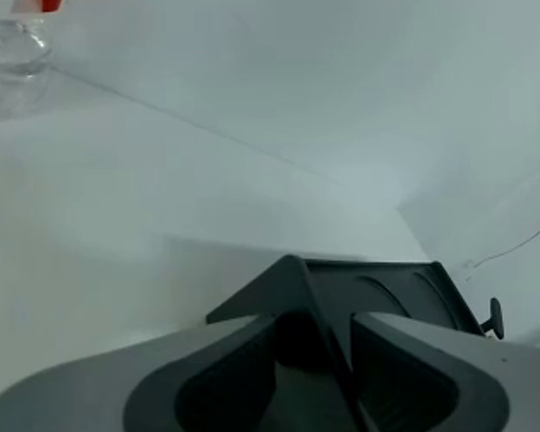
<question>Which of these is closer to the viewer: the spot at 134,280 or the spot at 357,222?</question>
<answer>The spot at 134,280.</answer>
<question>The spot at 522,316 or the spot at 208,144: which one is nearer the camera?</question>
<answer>The spot at 208,144.</answer>
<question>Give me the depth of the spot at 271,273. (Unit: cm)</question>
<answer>About 11.8 cm.</answer>
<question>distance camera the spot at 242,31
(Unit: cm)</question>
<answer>About 19.3 cm.</answer>
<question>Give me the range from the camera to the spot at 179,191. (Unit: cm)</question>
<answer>About 20.0 cm.</answer>
